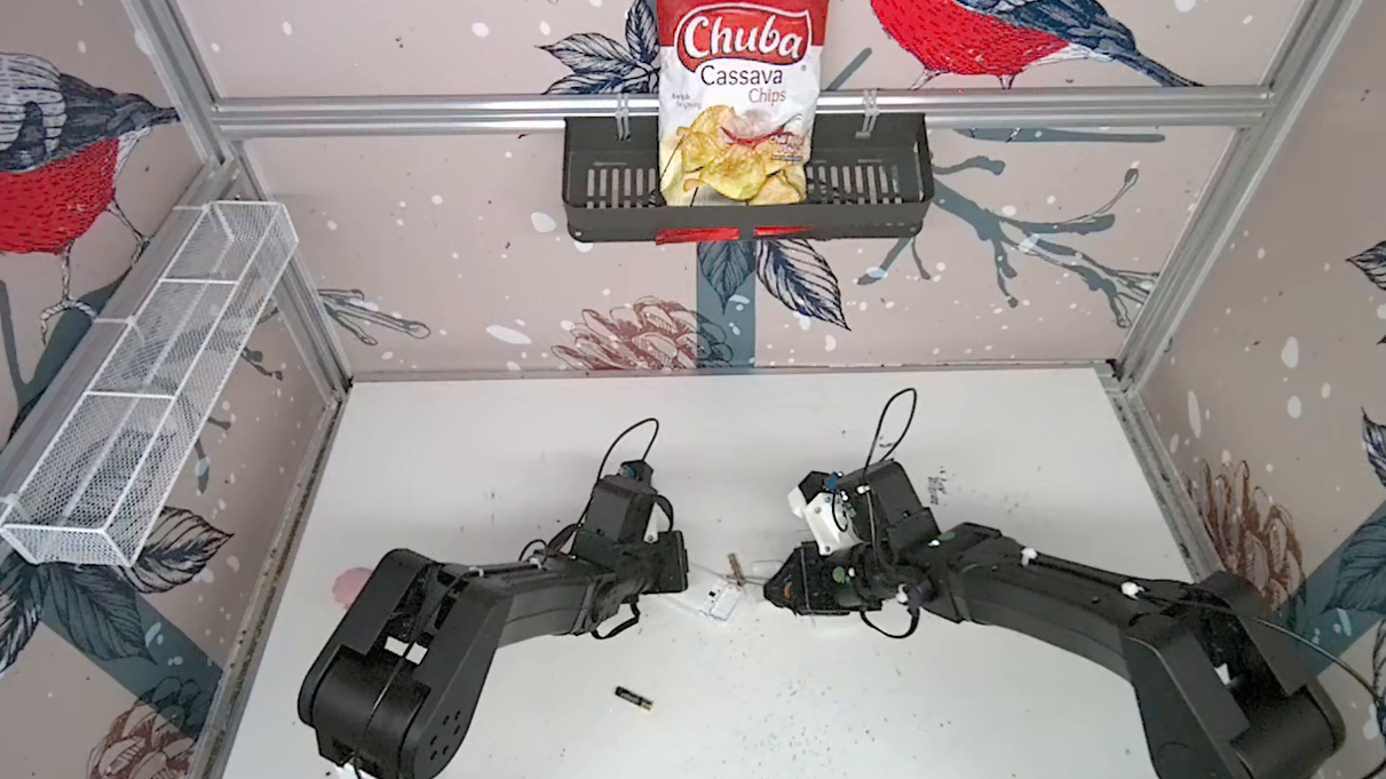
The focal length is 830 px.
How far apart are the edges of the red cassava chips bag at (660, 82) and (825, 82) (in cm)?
17.2
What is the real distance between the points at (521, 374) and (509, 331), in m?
0.077
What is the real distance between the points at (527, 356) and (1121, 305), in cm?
87.5
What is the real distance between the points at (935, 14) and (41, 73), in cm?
86.8
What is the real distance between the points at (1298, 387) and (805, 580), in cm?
60.7
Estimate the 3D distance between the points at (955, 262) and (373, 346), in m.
0.850
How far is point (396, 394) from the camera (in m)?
1.255
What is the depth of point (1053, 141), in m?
1.015
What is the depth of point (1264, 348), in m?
0.982
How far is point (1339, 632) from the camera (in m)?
0.877
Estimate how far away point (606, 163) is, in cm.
96.0
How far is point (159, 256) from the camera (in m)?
0.856
